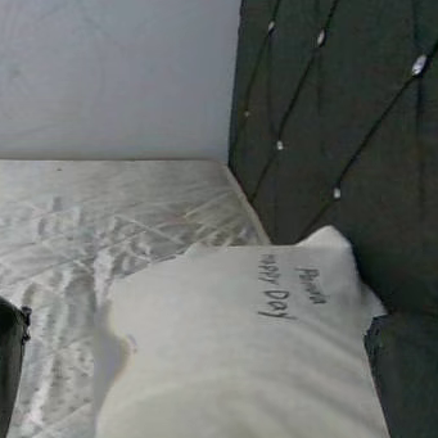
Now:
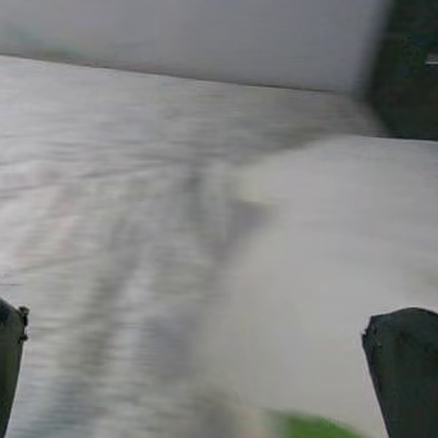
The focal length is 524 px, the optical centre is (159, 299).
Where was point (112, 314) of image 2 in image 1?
out of view
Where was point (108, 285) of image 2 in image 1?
hidden
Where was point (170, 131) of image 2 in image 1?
[58, 226]
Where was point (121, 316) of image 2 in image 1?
out of view
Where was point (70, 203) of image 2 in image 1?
out of view
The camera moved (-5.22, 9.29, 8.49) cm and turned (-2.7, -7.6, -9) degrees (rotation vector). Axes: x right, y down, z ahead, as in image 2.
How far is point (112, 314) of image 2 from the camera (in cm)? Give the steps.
Same point in image 1: out of view, so can't triangulate
Depth ≈ 49.4 cm
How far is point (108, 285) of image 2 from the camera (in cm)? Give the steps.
Same point in image 1: hidden, so can't triangulate
Depth ≈ 53.1 cm
